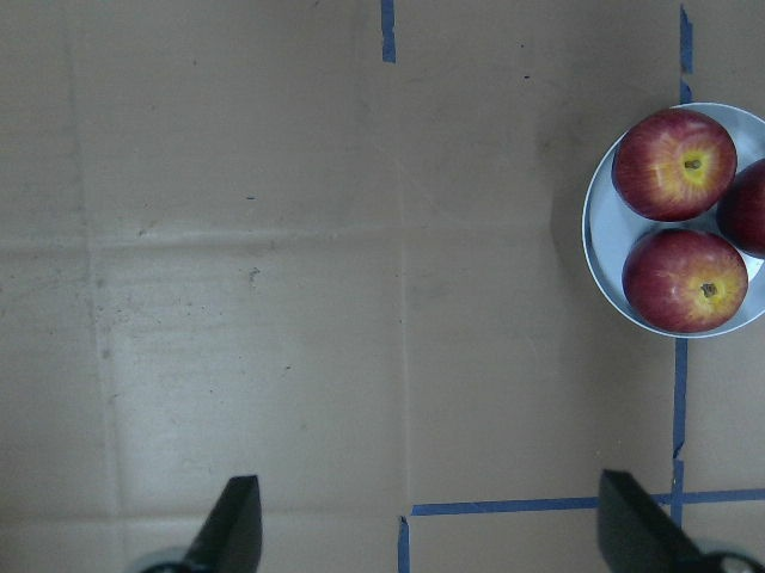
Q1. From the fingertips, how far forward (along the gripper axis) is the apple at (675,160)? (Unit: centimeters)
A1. 22.1cm

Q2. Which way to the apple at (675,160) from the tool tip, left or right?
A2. right

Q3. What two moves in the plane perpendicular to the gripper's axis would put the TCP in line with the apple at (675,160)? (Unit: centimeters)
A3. right by 17.8cm, up by 12.0cm

